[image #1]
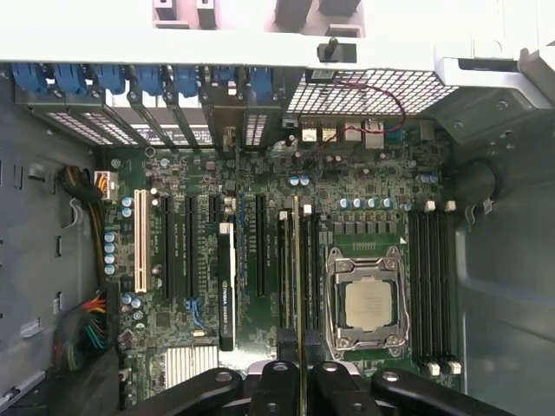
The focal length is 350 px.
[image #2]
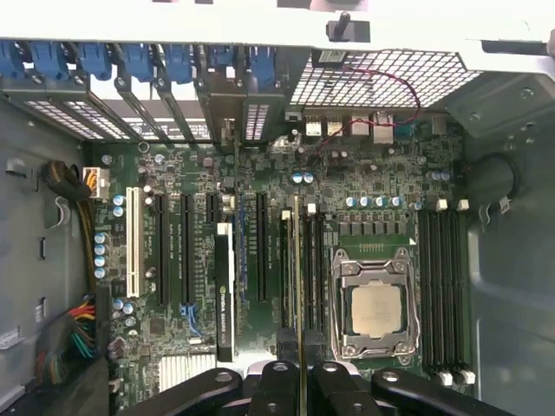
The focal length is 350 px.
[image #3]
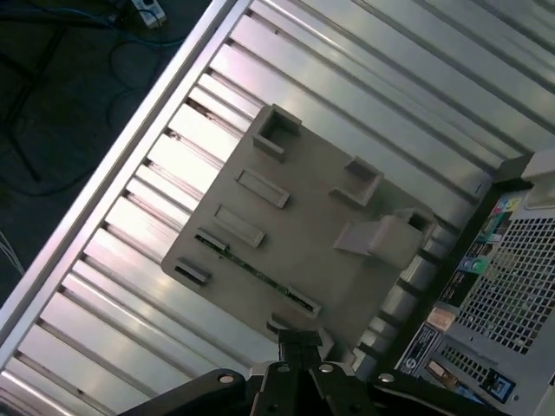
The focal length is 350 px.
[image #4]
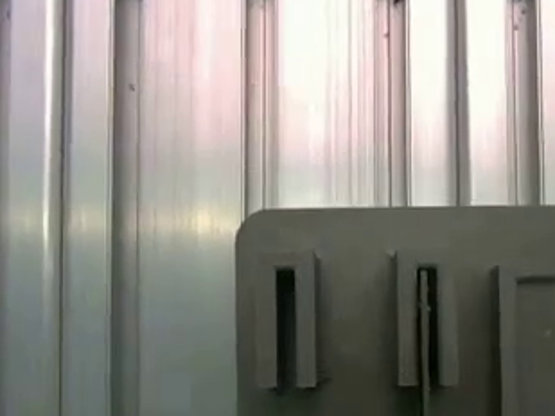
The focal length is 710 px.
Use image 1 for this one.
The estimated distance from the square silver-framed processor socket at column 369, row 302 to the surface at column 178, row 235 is 18.1 cm.
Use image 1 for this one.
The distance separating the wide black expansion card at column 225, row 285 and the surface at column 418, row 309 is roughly 19.2 cm.
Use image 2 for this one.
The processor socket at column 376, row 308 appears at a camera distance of 29.0 cm.
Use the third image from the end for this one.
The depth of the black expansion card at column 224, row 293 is 21.7 cm.
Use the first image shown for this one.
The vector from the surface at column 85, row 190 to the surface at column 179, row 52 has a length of 13.6 cm.
